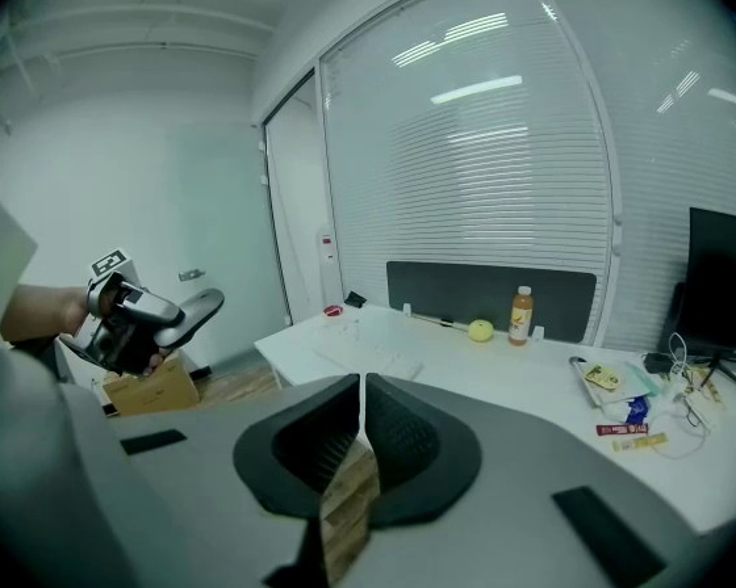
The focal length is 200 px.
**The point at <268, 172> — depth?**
1569 millimeters

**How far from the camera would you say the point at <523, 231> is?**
522 millimeters

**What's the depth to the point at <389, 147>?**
734 millimeters

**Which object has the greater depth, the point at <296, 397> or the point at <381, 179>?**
The point at <381, 179>

